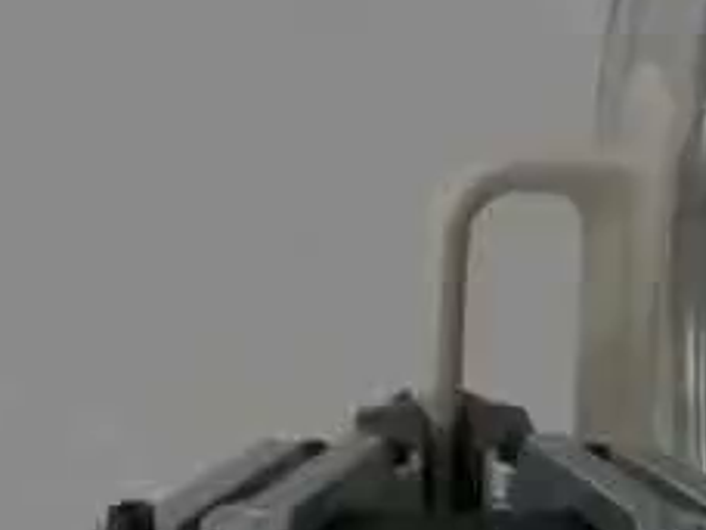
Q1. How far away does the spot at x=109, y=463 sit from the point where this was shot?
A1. approximately 554 mm

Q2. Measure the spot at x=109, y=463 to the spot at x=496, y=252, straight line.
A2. approximately 231 mm

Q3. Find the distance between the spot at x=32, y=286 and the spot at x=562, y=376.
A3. approximately 277 mm

